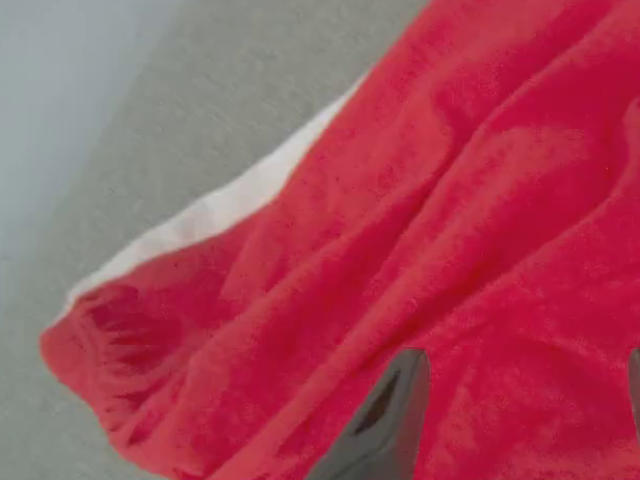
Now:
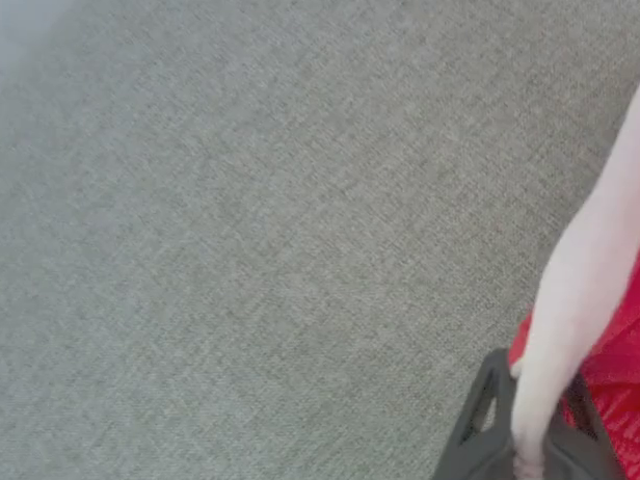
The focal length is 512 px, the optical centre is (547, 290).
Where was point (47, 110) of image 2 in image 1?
[26, 339]
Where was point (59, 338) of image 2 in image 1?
out of view
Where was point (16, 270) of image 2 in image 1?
out of view
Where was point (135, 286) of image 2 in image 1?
out of view
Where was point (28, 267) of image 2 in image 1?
out of view
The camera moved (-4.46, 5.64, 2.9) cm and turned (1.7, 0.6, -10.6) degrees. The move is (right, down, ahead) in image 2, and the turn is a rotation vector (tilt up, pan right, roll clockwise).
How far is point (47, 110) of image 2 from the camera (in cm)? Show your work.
Same point in image 1: (26, 339)
Lens distortion: too large to triangulate
Depth by eye ~ 19.3 cm
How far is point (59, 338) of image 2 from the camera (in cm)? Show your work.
Same point in image 1: out of view, so can't triangulate
Depth by eye ~ 17.2 cm
